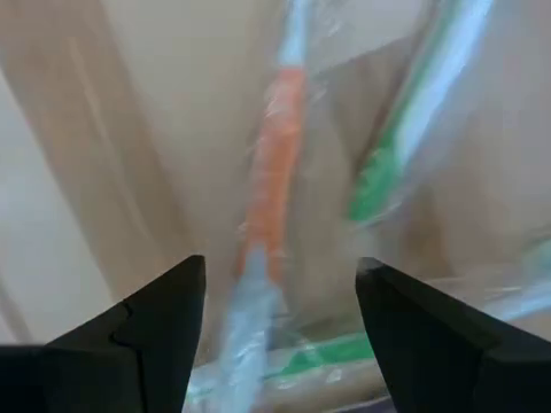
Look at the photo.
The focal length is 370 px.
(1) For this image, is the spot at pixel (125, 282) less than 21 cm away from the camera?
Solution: yes
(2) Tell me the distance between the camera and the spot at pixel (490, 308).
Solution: 12.1 cm
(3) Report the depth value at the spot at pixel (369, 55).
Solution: 10.5 cm
